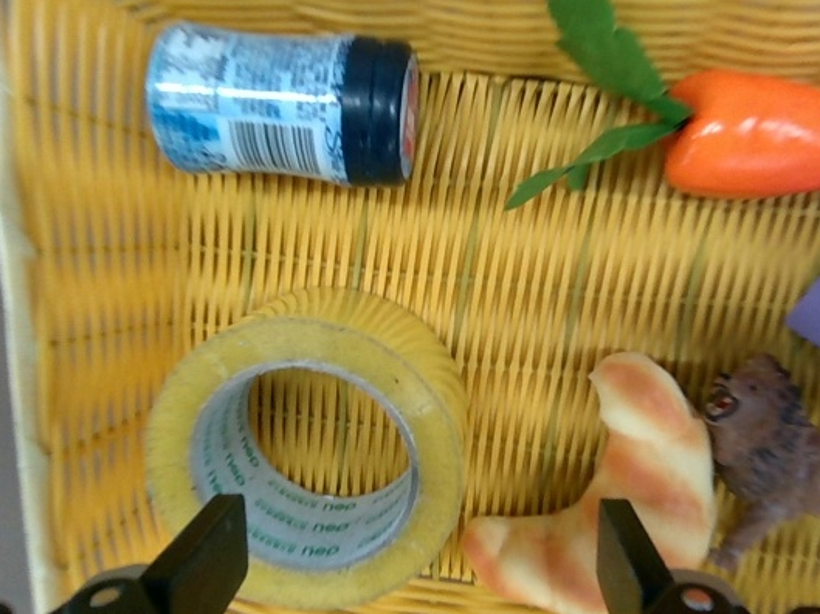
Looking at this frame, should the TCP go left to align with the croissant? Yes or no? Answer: No
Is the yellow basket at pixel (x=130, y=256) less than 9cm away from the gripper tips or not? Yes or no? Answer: No
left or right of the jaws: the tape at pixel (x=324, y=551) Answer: Left
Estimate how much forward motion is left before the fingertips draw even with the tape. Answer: 5.9cm
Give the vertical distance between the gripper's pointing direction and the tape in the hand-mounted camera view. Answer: Down by 4.5cm
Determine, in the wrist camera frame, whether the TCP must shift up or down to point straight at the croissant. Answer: Down
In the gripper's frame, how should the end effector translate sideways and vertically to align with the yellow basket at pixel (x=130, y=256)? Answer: Left by 11.5cm, then up by 6.6cm
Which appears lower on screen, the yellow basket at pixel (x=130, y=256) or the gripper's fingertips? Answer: The gripper's fingertips
